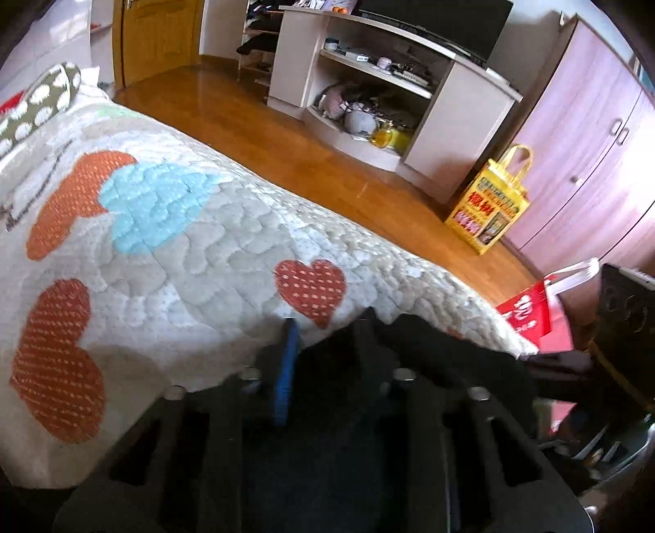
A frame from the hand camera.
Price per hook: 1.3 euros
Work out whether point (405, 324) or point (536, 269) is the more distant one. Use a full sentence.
Of point (405, 324) and point (536, 269), the one sitting further away is point (536, 269).
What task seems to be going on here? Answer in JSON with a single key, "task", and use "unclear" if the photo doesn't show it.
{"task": "unclear"}
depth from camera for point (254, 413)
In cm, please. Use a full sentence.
The depth of point (254, 413) is 6.3 centimeters.
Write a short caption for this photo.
A black device is in front of a bed in a bedroom with a wooden floor and pale furniture.
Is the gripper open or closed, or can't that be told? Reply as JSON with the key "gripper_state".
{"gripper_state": "can't tell"}
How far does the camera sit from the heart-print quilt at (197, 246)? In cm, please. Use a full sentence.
In this image, the depth of the heart-print quilt at (197, 246) is roughly 13.1 centimeters.
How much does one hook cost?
One hook costs 1.3 euros.
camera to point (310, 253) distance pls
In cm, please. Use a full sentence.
The distance from the camera to point (310, 253) is 15.6 centimeters.
